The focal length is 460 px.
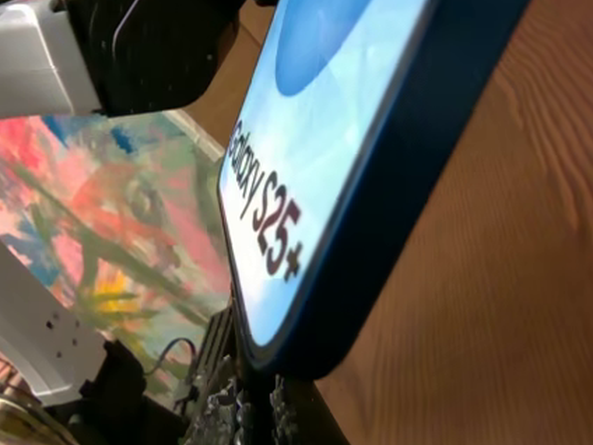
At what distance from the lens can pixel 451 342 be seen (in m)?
0.361

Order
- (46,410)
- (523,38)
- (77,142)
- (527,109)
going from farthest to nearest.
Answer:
(77,142), (523,38), (527,109), (46,410)

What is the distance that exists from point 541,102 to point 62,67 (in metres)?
0.457

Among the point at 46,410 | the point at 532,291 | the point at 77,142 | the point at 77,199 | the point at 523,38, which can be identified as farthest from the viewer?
the point at 77,199

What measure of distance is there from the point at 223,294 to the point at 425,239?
0.785 m

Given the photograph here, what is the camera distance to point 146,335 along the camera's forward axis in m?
1.337

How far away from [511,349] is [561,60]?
34.4cm

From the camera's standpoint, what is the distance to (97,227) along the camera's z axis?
3.590 feet

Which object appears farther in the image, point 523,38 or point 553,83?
point 523,38

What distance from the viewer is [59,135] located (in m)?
0.939

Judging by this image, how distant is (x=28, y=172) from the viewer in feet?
3.347

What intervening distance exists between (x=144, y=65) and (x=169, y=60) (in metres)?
0.011

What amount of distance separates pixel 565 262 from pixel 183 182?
0.773 metres

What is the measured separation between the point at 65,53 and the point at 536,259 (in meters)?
0.344

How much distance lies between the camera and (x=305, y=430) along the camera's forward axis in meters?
0.063

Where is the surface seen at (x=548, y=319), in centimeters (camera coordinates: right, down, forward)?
(16.7, 6.5, 32.0)

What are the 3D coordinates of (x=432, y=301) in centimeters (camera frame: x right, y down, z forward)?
(11.5, 6.8, 40.3)

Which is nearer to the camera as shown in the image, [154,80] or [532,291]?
[154,80]

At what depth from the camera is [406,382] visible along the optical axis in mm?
364

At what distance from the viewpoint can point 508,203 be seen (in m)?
0.420

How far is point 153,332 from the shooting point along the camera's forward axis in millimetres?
1319

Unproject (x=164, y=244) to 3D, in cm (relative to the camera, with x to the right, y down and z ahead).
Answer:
(-32.7, 5.3, 109.2)
